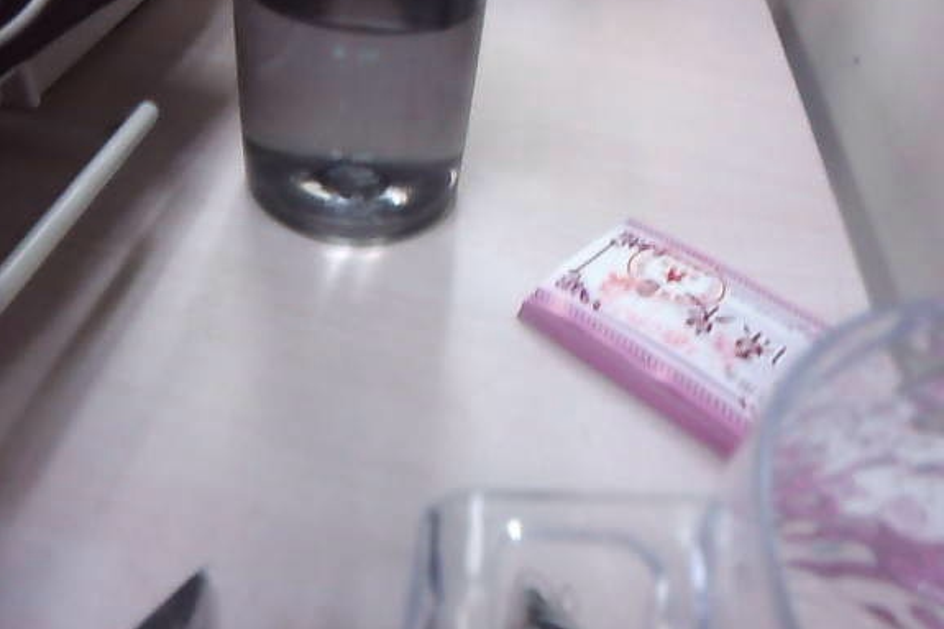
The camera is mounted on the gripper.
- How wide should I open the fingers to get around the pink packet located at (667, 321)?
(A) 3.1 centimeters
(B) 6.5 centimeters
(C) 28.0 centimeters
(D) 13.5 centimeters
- (B) 6.5 centimeters
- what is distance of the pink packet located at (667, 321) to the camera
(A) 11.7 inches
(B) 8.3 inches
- (B) 8.3 inches
